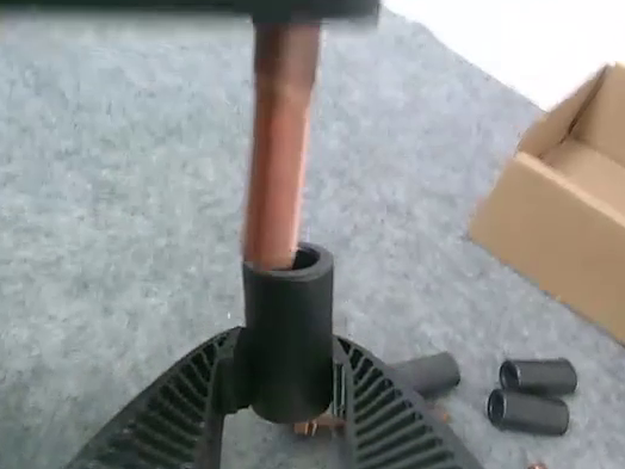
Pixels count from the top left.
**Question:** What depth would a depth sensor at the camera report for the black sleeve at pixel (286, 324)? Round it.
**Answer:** approx. 0.10 meters

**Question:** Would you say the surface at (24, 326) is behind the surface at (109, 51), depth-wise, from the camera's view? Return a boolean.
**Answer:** false

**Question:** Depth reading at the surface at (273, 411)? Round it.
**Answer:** approx. 0.11 meters

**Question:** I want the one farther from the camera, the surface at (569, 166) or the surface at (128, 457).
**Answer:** the surface at (569, 166)

